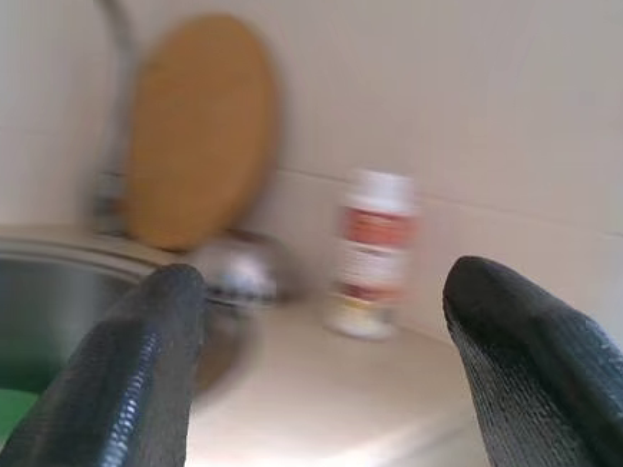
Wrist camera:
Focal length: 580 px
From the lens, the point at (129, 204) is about 0.73 m away.
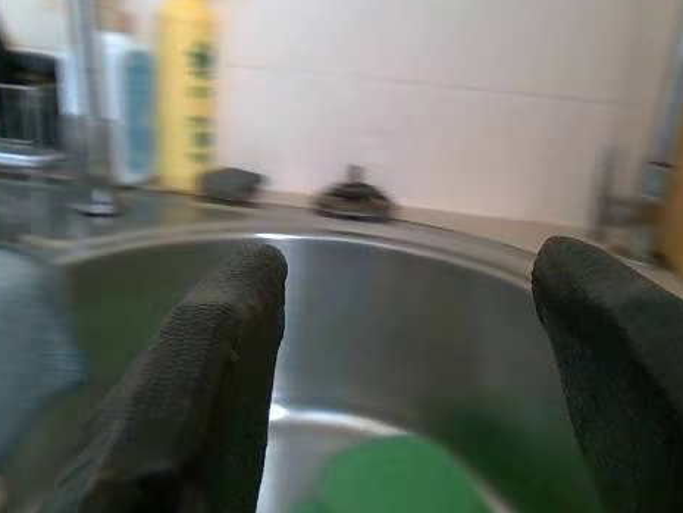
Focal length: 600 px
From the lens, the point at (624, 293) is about 0.08 m away.
